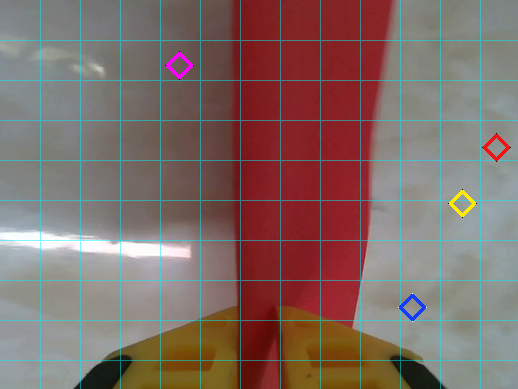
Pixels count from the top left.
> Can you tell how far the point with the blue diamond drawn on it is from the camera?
173 millimeters.
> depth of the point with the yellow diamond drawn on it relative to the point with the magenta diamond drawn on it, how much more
56 millimeters.
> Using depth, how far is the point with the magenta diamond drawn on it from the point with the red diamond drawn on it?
146 millimeters.
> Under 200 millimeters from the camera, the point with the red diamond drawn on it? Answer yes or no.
Yes.
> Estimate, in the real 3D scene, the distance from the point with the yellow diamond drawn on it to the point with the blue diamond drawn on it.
61 millimeters.
